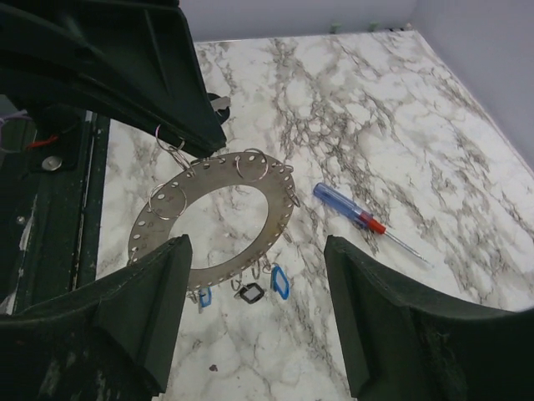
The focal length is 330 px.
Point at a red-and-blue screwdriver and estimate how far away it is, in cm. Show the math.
Location: (329, 195)
Opposite edges: (316, 186), (429, 263)
Size in pixels = sqrt((429 - 316)^2 + (263 - 186)^2) = 137 px
Physical size ≈ 19.2 cm
Distance = focal length * physical size / size in pixels = 330 * 19.2 / 137 = 46.2 cm
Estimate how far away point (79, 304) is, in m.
0.075
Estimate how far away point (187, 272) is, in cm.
14.4
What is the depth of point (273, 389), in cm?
36.3
